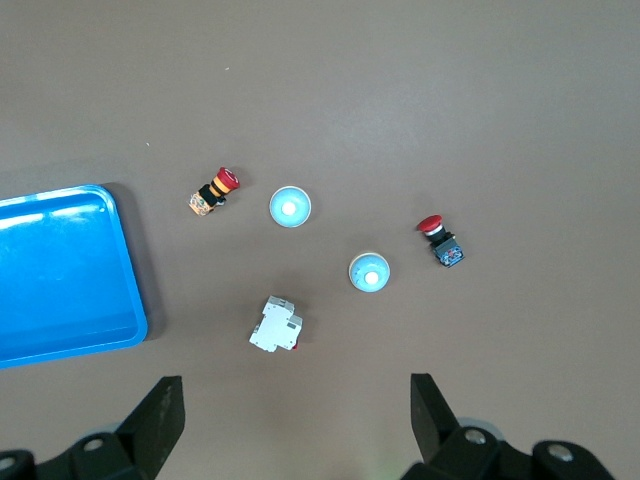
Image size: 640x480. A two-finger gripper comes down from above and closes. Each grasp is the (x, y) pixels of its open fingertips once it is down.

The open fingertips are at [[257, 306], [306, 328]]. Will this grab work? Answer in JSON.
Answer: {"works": true}

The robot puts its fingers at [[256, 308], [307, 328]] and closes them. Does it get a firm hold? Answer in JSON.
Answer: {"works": true}

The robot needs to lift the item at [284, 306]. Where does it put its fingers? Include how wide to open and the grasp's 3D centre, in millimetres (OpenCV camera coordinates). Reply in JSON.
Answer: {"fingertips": [[257, 312], [304, 334]], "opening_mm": 85, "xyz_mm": [-67, 133, 629]}

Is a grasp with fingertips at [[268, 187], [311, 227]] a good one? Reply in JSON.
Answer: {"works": true}

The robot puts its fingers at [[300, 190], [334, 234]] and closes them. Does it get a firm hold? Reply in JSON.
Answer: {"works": false, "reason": "finger_hits_object"}

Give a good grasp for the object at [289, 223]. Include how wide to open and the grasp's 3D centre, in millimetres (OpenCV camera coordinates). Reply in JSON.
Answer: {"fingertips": [[273, 186], [309, 225]], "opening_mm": 80, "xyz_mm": [-48, -54, 594]}

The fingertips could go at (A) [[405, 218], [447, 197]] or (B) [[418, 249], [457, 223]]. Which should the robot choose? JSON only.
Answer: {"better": "B", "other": "misses"}

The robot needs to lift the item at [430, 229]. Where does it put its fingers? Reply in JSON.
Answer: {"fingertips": [[423, 249], [455, 230]]}

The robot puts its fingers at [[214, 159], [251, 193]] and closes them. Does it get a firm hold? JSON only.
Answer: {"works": true}

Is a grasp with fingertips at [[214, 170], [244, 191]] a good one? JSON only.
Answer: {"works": true}

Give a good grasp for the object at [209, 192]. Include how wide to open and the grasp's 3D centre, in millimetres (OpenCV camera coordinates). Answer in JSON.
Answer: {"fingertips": [[203, 179], [230, 207]], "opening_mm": 58, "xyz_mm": [-162, -74, 595]}

